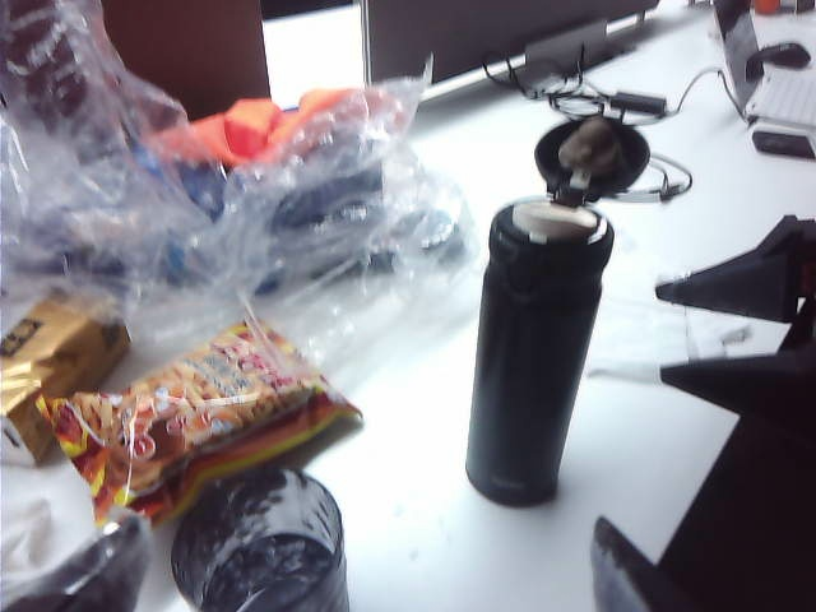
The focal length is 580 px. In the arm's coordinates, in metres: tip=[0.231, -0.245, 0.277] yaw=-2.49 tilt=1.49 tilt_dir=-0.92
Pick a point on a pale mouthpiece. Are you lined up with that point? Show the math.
Pale mouthpiece: at (553, 219)
Where the gripper would land if lowered straight down: below the picture
Offset right in the picture ≈ 0.072 m
Offset up in the picture ≈ 0.204 m
Picture right, in the arm's axes = (cos(yaw), sin(yaw)) = (cos(-2.49), sin(-2.49)) = (-0.795, -0.606)
Picture up, in the arm's axes = (-sin(yaw), cos(yaw)) = (0.606, -0.795)
Move = offset right * picture right + offset up * picture up = 0.072 * (-0.795, -0.606) + 0.204 * (0.606, -0.795) = (0.066, -0.206) m
New position = tip + move = (0.231, -0.245) + (0.066, -0.206) = (0.297, -0.451) m
Length of the move = sqrt(0.066^2 + (-0.206)^2) = 0.216 m
Lined up (within 0.02 m)? 0.216 >= 0.02, so no
